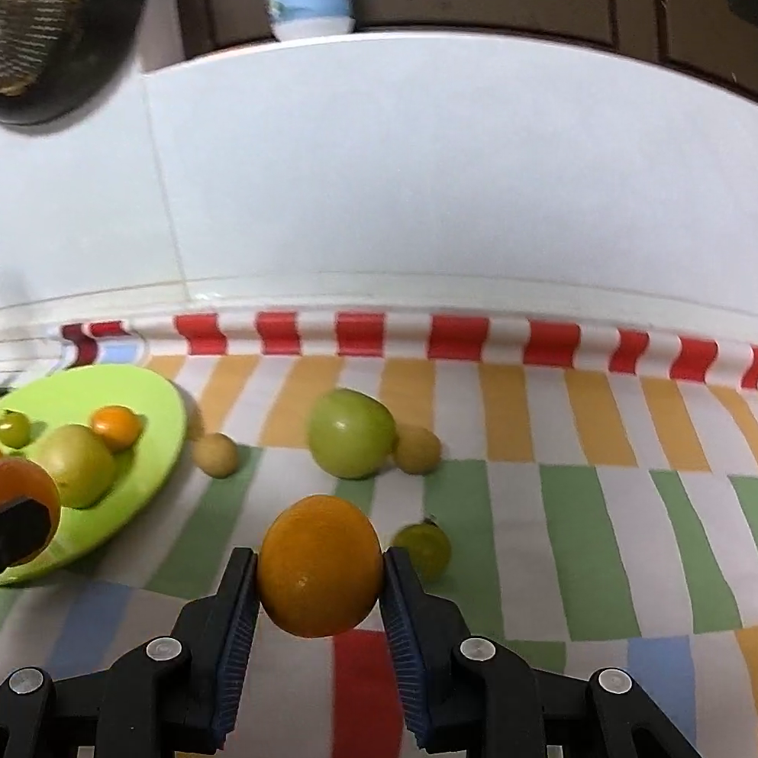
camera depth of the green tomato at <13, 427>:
11.7 inches.
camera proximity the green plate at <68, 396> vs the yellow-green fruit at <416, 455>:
The yellow-green fruit.
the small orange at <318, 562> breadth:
1.2 inches.
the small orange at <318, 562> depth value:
4.1 inches.
